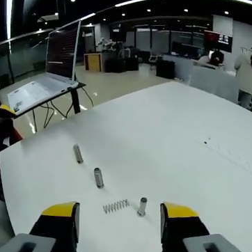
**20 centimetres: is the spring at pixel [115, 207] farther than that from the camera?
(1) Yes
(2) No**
(1)

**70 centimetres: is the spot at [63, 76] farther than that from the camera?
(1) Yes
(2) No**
(2)

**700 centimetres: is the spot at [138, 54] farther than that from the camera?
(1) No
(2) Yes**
(1)

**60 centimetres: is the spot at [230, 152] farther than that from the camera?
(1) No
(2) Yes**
(1)

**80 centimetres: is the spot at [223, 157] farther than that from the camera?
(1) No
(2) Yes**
(1)

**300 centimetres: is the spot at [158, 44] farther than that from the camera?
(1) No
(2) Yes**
(2)

